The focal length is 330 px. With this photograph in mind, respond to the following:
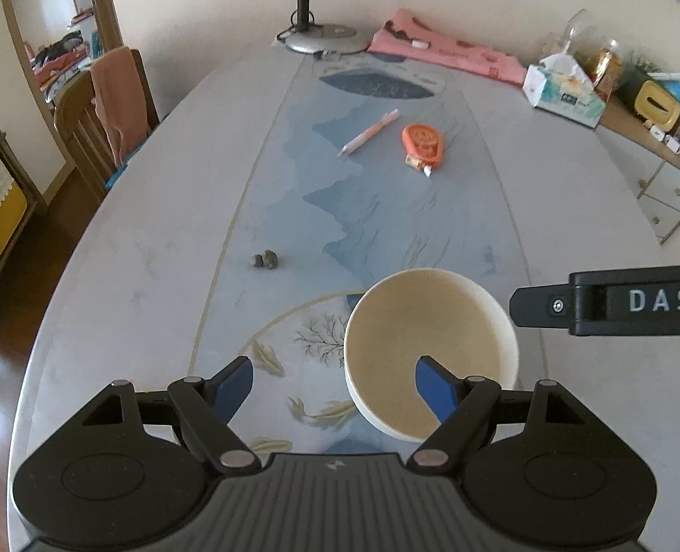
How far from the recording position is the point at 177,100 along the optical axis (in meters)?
0.897

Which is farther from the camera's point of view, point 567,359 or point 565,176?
point 565,176

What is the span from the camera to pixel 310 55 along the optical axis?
1.816 feet

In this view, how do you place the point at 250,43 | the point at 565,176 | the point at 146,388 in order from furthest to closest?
the point at 250,43 > the point at 565,176 > the point at 146,388

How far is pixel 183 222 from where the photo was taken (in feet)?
0.999

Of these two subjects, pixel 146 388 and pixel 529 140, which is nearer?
pixel 146 388

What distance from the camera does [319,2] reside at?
63.9 centimetres

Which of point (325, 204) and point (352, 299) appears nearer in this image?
point (352, 299)

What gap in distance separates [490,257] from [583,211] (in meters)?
0.200

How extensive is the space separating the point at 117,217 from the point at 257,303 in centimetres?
21.2

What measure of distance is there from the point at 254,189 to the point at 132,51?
84.6 centimetres

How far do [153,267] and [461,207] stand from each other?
1.037 feet

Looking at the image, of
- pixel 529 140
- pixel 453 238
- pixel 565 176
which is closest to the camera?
pixel 453 238

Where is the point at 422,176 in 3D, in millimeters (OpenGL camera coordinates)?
(94, 113, -353)

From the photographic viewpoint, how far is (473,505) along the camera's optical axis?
43 millimetres

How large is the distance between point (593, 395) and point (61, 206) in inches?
86.19

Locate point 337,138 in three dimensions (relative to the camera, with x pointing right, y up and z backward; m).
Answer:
(-0.003, 0.170, -0.384)

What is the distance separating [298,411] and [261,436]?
32 millimetres

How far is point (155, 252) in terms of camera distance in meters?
0.284

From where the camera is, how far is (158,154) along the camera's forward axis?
36.9 centimetres

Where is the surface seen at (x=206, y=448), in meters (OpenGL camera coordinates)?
(-0.029, -0.037, -0.060)

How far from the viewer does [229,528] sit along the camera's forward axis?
0.038 metres

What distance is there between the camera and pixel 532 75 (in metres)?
0.483
